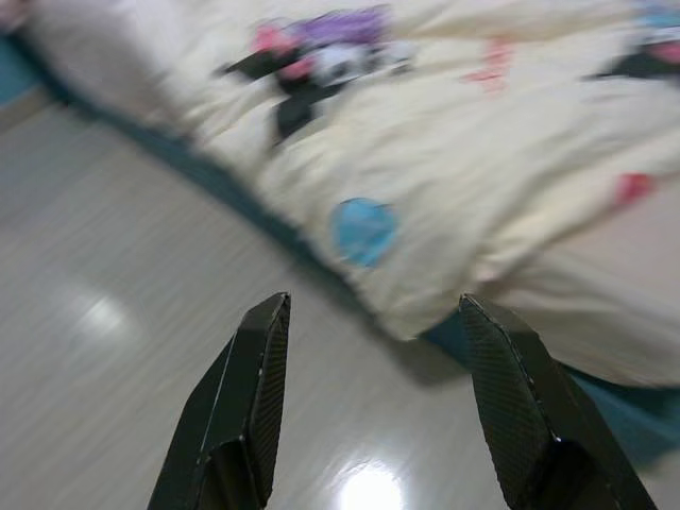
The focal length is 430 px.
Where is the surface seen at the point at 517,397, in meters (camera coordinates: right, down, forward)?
(0.032, 0.026, 0.078)

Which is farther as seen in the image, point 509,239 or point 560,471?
point 509,239

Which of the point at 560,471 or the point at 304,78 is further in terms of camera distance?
the point at 304,78

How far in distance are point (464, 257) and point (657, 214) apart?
0.20 meters

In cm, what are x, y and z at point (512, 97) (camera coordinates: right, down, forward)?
(19.4, -17.7, 49.3)

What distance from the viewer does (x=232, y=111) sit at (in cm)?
56.2

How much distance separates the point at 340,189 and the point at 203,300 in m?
0.53

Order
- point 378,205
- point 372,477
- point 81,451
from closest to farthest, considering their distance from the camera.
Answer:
point 378,205, point 372,477, point 81,451

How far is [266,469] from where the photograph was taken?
76 mm

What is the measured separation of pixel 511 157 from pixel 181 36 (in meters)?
0.47

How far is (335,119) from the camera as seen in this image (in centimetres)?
52.4

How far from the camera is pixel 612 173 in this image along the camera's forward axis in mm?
440

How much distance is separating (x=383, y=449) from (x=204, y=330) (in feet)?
1.36

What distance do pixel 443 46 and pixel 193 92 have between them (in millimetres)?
335

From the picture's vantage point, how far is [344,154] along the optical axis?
0.51 m

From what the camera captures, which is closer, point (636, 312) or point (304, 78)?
point (636, 312)

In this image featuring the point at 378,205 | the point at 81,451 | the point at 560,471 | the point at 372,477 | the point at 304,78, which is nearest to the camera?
the point at 560,471

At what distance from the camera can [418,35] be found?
22.48 inches

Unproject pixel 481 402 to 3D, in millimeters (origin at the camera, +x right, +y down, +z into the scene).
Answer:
(32, 34, 100)

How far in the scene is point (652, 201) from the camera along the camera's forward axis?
453 mm

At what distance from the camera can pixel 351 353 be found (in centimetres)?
81.8

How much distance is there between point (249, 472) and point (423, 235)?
0.41 m

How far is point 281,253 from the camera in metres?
0.96
